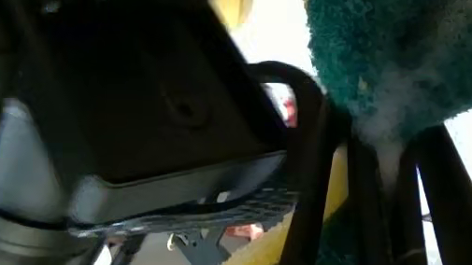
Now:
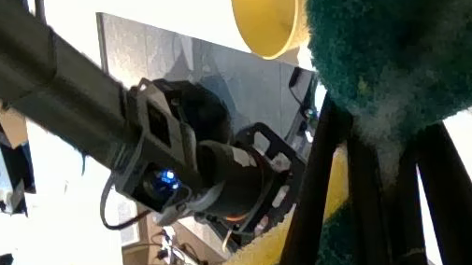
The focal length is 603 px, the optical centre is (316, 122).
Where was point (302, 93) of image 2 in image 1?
out of view
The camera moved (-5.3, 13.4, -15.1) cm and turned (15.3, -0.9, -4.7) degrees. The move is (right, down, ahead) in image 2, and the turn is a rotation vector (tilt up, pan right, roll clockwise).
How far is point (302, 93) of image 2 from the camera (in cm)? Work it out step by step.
In image 1: out of view, so can't triangulate
Estimated depth ≈ 206.3 cm
